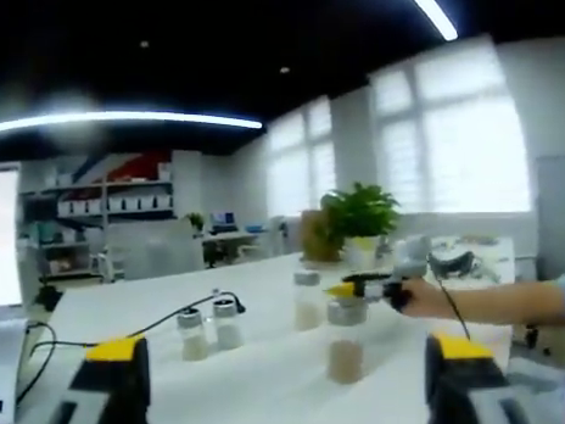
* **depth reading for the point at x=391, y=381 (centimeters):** 28.1
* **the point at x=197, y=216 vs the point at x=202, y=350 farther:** point at x=197, y=216
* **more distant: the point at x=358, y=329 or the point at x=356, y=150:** point at x=356, y=150
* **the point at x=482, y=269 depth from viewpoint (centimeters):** 65.0
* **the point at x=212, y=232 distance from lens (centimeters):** 341.4
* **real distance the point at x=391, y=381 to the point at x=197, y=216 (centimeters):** 329.6
